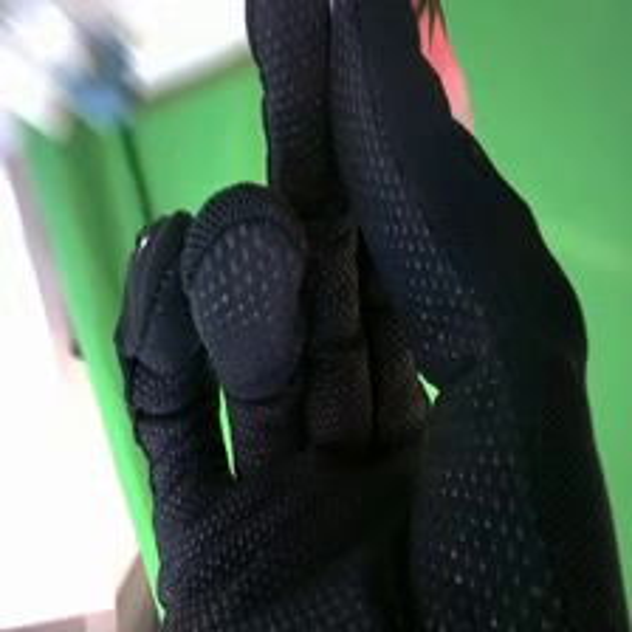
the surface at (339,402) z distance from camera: 0.100 m.
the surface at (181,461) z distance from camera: 0.102 m.
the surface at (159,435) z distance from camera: 0.101 m.
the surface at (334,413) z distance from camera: 0.100 m.
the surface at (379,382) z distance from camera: 0.108 m.
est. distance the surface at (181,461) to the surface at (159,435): 0.008 m.
